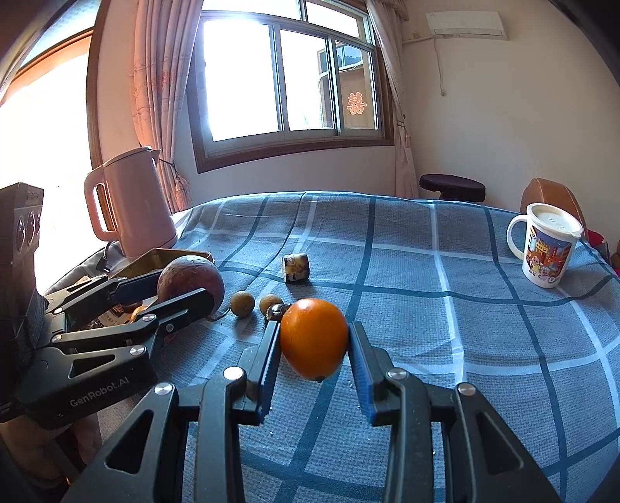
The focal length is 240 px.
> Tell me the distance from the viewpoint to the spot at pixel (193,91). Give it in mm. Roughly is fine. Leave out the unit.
847
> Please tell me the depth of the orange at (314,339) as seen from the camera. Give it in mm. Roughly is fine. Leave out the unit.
102
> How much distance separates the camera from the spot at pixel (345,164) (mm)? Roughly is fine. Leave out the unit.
1712
